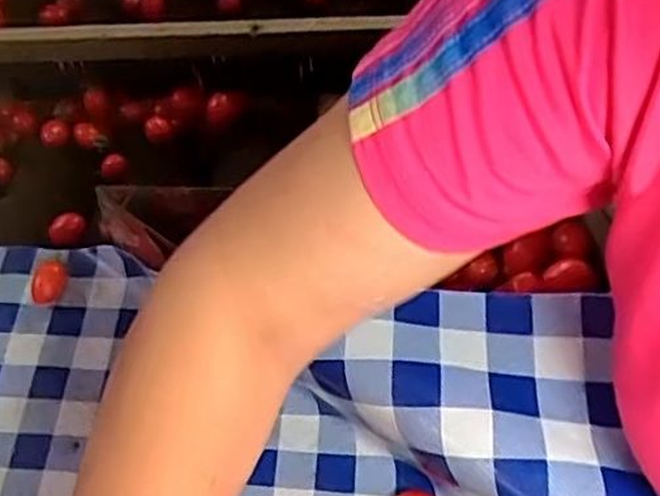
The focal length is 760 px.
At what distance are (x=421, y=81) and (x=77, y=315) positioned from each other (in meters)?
0.369

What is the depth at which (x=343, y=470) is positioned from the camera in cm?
45.9

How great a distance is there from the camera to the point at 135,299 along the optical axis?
53.1cm

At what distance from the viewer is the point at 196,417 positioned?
0.992 feet

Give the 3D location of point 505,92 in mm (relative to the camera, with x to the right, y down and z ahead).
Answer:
(51, -45, 235)

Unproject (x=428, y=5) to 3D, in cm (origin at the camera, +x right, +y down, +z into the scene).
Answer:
(3.0, -7.4, 24.9)

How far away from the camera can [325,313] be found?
30.7 cm

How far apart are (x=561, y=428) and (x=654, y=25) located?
0.219m

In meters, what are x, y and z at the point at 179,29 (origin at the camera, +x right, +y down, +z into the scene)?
(-0.129, -0.183, 0.667)

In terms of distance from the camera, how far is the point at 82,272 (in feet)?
1.805

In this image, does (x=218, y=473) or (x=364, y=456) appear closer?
(x=218, y=473)

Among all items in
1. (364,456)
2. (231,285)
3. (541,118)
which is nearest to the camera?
(541,118)

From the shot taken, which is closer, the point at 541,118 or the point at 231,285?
the point at 541,118

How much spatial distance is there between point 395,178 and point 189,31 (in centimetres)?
45.9

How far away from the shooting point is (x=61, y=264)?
0.538 metres

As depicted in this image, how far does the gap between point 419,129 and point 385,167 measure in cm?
1.8

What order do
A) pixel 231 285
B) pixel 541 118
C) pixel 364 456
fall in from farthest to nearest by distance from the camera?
pixel 364 456
pixel 231 285
pixel 541 118

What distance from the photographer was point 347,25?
2.165 feet

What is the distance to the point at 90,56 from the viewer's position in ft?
2.243

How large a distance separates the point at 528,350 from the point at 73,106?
1.678 ft

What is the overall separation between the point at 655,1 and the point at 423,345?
8.85 inches

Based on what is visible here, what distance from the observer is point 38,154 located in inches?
27.32
